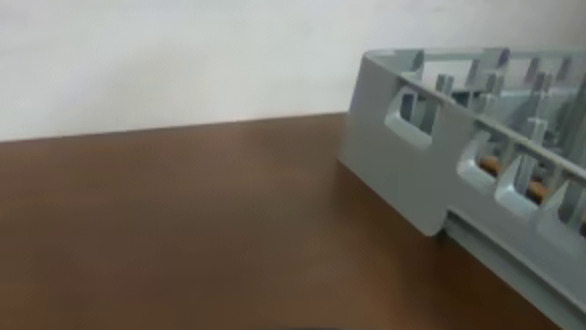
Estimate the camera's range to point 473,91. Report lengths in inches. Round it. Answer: 27 in or so.
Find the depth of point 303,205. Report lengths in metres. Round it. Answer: About 0.55 m from the camera.
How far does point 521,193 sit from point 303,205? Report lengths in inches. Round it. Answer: Best guess: 7 in.
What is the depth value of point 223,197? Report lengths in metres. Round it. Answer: The camera is 0.55 m from point 223,197.
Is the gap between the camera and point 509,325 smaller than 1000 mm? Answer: yes
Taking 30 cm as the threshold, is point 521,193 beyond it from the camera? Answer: yes
